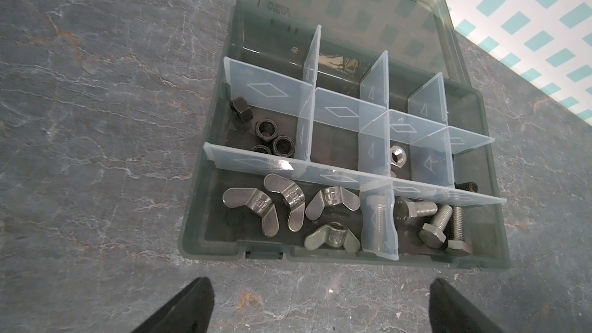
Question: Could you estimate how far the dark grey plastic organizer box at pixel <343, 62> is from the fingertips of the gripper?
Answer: Around 8.7 inches to the dark grey plastic organizer box at pixel <343, 62>.

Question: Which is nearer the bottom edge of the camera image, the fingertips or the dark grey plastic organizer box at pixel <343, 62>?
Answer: The fingertips are nearer the bottom of the camera image than the dark grey plastic organizer box at pixel <343, 62>.

